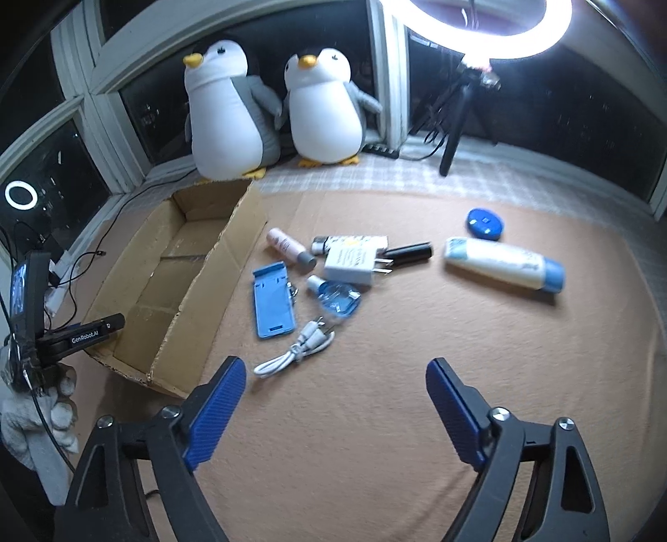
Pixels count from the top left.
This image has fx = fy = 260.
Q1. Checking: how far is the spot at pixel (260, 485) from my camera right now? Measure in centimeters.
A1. Looks like 15.3 cm.

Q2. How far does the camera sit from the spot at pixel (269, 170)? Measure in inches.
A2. Its depth is about 16.9 in.

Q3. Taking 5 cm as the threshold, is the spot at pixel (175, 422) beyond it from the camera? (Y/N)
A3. Y

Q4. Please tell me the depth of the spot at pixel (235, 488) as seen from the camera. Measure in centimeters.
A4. I'd say 15.1 cm.

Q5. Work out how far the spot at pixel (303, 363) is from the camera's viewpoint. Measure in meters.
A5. About 0.212 m.

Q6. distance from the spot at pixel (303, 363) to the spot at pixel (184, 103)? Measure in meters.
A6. Roughly 0.625 m in a straight line.

